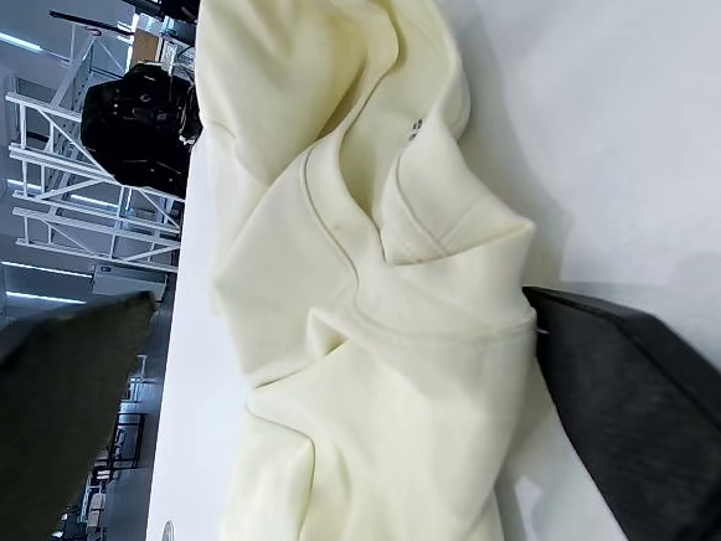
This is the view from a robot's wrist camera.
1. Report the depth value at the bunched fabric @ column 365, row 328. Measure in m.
0.10 m
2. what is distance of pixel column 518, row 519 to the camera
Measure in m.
0.09 m
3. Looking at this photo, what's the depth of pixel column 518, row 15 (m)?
0.13 m
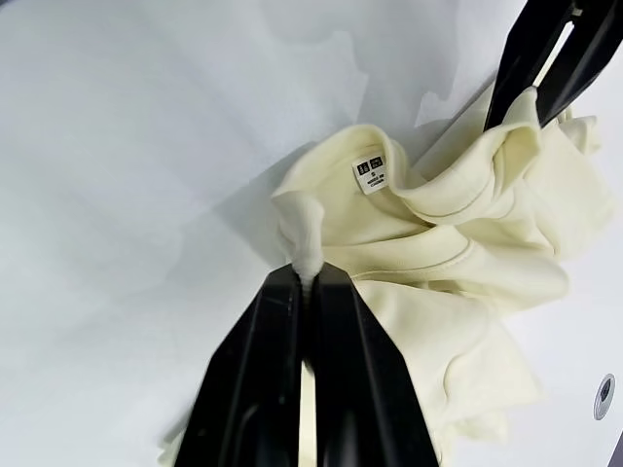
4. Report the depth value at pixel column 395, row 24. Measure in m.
0.15 m
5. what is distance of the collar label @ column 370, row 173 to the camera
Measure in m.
0.13 m
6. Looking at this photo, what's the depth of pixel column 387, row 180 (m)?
0.13 m
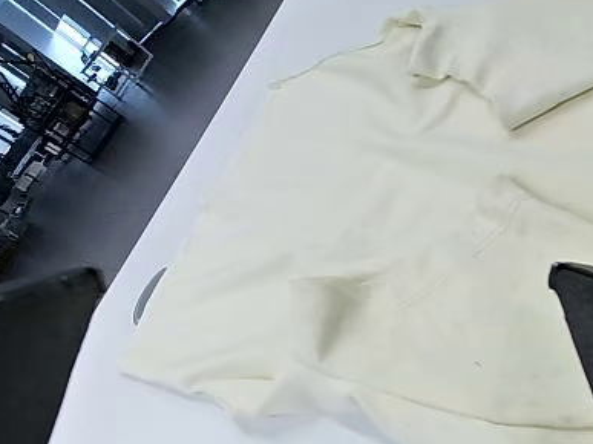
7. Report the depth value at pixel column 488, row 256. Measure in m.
0.20 m
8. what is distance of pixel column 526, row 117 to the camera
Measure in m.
0.23 m
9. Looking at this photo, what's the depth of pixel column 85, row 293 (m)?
0.10 m
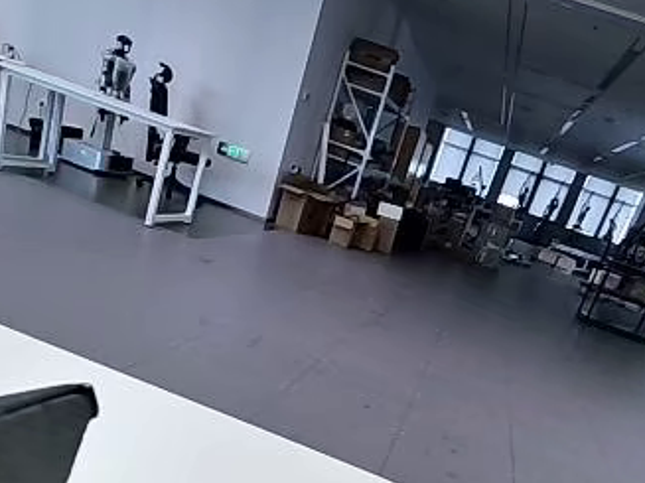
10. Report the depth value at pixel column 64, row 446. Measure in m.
0.09 m
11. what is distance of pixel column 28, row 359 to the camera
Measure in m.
0.48 m
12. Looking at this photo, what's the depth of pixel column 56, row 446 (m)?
0.09 m
